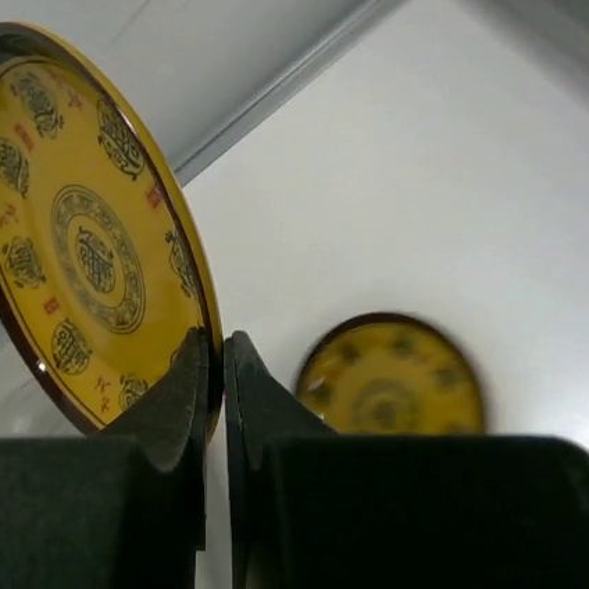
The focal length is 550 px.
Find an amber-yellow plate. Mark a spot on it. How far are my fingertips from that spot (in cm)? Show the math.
Where the fingertips would meet: pixel (217, 342), depth: about 14.9 cm
Amber-yellow plate: pixel (382, 374), depth: about 41.9 cm
Ahead = object depth - fingertip depth = 41.9 - 14.9 = 27.0 cm
Right of the fingertips: about 12.1 cm
Down from the fingertips: about 6.4 cm
Distance = sqrt(ahead^2 + right^2 + down^2) = sqrt(27.0^2 + 12.1^2 + 6.4^2) = 30.3 cm
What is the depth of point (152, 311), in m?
0.18
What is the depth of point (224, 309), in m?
0.53
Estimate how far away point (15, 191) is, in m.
0.21
